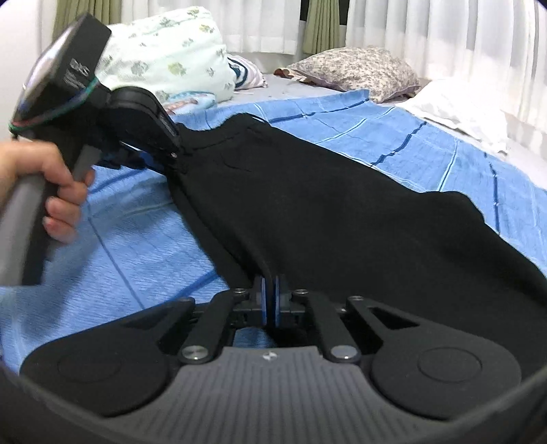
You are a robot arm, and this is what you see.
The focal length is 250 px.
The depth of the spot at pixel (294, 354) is 5.7 centimeters.
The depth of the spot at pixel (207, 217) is 20.2 centimeters.
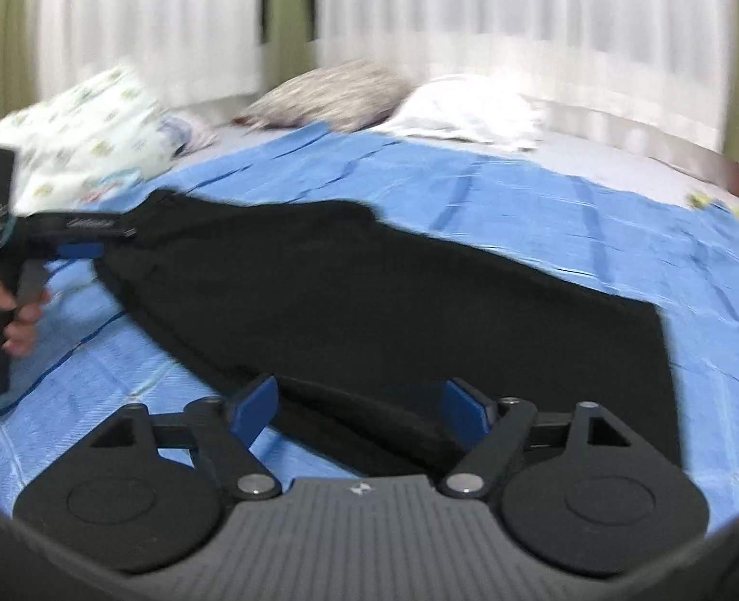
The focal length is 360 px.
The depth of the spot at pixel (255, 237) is 34.8 centimeters.
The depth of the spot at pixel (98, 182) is 52.1 centimeters.
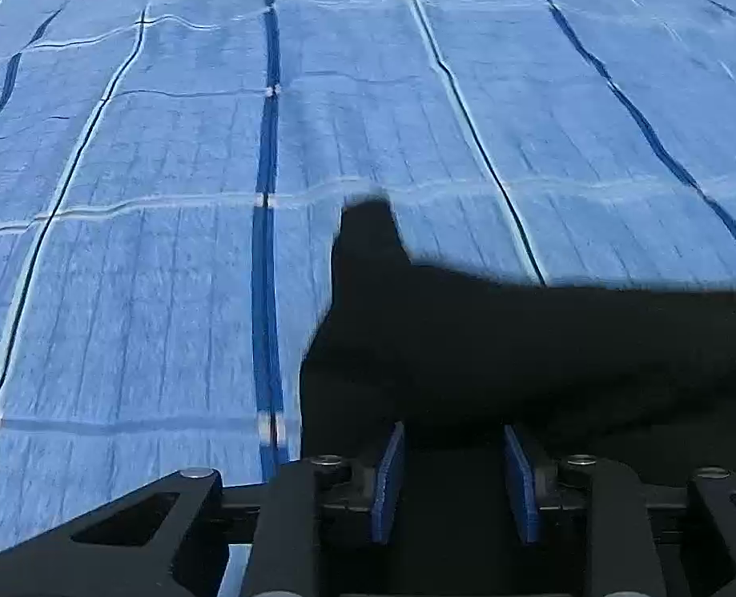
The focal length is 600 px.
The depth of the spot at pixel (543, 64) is 33.6 centimeters.
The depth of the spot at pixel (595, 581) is 6.2 centimeters.
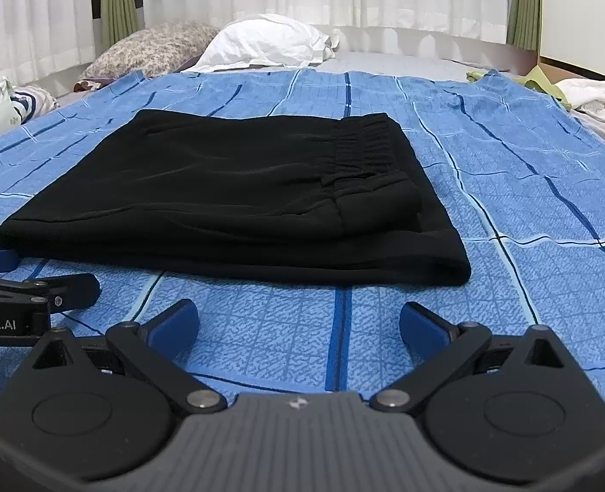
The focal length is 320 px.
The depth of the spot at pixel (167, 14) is 132.4 centimeters.
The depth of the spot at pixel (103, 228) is 16.4 centimeters.
